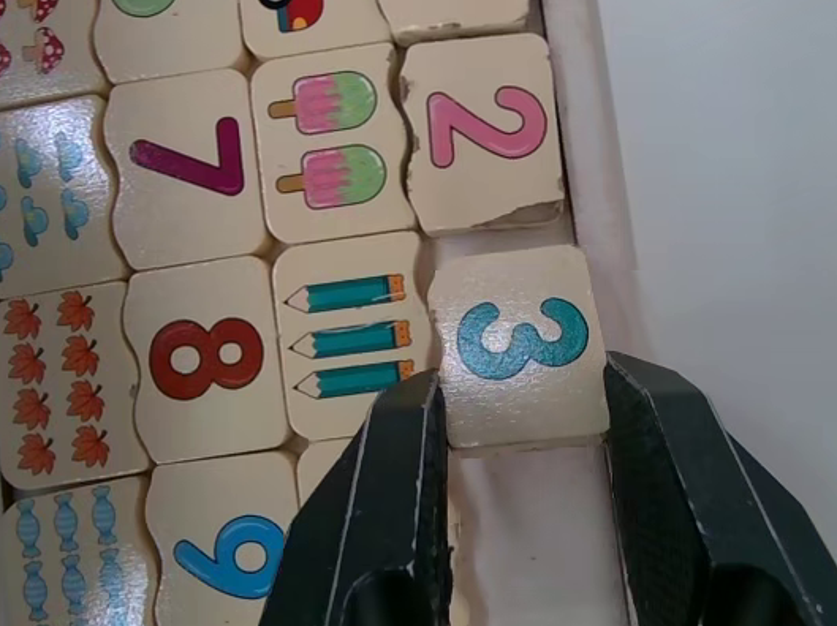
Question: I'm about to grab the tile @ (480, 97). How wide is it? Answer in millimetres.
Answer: Approx. 26 millimetres

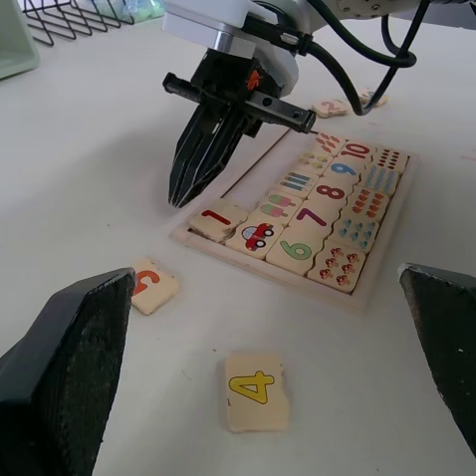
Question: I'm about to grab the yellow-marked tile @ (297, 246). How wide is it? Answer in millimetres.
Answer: Approx. 25 millimetres

